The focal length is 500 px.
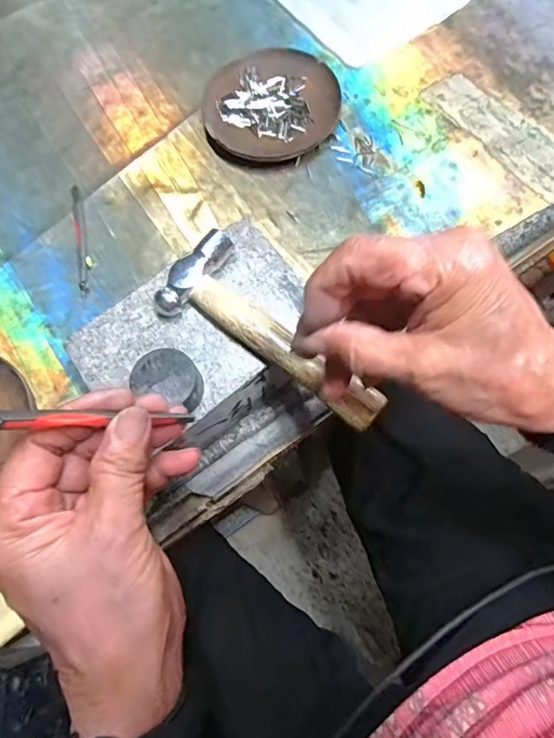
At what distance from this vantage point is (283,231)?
1.305 ft

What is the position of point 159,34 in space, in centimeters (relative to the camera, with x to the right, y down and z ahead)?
(-11.1, -31.6, 47.4)

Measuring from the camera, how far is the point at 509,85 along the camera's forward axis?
1.416 feet

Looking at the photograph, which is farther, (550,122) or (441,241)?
(550,122)

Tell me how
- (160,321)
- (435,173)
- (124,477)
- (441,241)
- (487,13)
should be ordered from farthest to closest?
(487,13), (435,173), (160,321), (124,477), (441,241)

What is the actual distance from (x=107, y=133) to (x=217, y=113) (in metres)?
0.098

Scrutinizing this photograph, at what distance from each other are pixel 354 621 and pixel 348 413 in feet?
2.110

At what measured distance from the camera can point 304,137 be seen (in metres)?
0.418

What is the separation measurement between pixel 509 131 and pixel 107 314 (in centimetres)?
35.8

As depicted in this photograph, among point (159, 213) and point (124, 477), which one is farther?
point (159, 213)

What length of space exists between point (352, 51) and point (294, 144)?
4.59 inches

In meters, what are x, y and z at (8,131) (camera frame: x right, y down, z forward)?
(-0.240, -0.213, 0.450)

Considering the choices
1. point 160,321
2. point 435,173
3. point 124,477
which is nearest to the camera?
point 124,477

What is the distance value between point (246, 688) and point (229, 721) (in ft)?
0.076

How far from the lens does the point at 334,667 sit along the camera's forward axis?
37.4 centimetres

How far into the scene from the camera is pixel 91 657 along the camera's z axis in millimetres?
175

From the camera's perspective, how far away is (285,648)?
372 mm

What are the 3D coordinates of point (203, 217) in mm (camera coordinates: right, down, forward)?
(-59, -122, 403)

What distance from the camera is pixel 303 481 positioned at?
2.820ft

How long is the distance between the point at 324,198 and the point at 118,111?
20.3 cm

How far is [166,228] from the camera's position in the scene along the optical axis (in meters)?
0.404

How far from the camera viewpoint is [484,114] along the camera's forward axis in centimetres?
42.3

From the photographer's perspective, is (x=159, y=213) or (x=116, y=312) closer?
(x=116, y=312)
